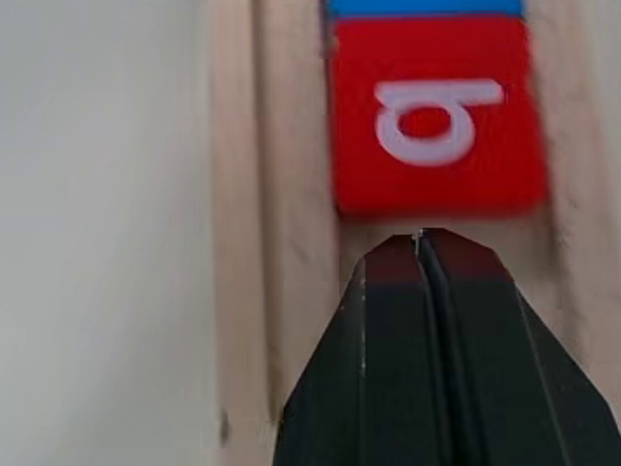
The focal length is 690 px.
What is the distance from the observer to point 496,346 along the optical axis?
6.6cm

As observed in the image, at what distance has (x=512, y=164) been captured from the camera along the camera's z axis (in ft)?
0.319

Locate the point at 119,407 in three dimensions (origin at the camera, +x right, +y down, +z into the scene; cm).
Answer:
(-2.9, 2.7, 11.2)

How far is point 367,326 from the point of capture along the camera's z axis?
70mm

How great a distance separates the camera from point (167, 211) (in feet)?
0.391

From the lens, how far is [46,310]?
0.117 meters

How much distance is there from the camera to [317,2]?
0.109 m

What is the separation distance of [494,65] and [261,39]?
3.7cm

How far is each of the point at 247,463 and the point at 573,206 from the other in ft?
0.198

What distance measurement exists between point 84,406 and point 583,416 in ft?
0.262

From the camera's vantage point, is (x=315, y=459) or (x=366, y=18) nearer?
(x=315, y=459)

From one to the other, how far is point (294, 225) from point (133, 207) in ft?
0.108

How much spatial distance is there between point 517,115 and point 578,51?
22mm

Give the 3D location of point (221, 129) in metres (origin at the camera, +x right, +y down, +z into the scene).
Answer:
(-0.013, -0.016, 0.105)

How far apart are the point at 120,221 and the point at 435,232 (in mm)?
55

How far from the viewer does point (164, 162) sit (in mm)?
121

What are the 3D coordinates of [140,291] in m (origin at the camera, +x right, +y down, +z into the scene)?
(-0.027, 0.009, 0.116)

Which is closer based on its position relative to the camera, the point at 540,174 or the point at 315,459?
the point at 315,459

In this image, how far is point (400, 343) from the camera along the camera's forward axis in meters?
0.067

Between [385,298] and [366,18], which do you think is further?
[366,18]

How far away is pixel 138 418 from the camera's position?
11.1 centimetres
